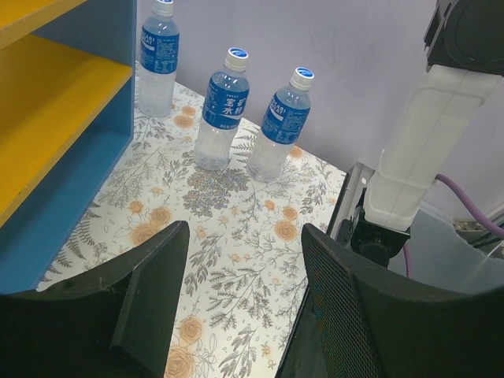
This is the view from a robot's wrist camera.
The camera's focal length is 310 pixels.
Tell me if the bottle at (224, 104) is wider than 0.028 metres. Answer yes or no.
Answer: Yes
how big is the bottle at (224, 104) lengthwise
A rough figure will do.
Answer: 0.21 metres
So which is further, the yellow board at (57, 87) or the bottle at (224, 104)?
Answer: The bottle
